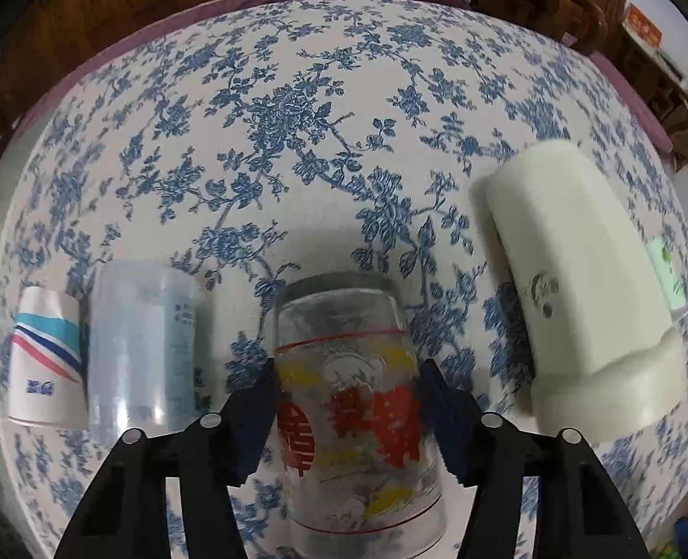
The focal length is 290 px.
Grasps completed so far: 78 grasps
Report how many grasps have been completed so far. So far, 78 grasps have been completed.
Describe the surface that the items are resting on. A table with a blue floral cloth
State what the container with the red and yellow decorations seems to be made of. Clear glass
Pixel (246, 103) or pixel (340, 374): which one is farther away from the camera? Pixel (246, 103)
If I'm looking through this camera, how far away is pixel (252, 220)? Use cm. Approximately 15.9 centimeters
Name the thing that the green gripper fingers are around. The fingers are black; a decorated clear glass
I'm trying to figure out if the spot at (582, 283) or the floral tablecloth at (306, 115) is closer to the camera. Which? The spot at (582, 283)
